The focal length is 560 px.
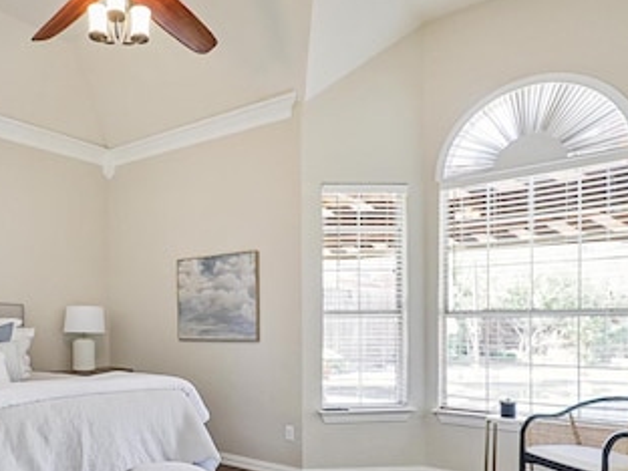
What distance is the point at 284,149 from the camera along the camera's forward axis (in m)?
4.51

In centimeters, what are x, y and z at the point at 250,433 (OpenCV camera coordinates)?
(-52, 161, 438)

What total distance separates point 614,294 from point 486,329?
2.60ft

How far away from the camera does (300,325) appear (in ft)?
14.0

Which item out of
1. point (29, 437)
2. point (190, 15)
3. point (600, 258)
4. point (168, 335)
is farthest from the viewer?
point (168, 335)

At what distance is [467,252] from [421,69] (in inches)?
57.7

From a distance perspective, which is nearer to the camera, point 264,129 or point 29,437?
point 29,437

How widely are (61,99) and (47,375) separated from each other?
249 cm

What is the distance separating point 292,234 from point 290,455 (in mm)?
1696

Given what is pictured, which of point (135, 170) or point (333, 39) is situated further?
point (135, 170)

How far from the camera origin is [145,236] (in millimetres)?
5124

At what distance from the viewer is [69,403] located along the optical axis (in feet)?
7.93

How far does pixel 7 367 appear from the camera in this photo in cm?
329

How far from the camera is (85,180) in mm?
5233

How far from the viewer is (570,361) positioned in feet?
13.5

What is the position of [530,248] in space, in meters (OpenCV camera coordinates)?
(1.44, 0.13, 4.33)

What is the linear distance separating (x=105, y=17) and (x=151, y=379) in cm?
185

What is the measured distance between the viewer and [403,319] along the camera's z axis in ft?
14.8

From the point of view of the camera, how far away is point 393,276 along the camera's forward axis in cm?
455

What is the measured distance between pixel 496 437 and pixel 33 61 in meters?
4.55

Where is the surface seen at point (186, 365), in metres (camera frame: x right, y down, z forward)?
(-1.13, 1.14, 4.74)

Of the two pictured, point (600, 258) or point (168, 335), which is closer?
point (600, 258)

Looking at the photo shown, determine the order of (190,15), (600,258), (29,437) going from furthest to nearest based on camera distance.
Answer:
1. (600,258)
2. (190,15)
3. (29,437)
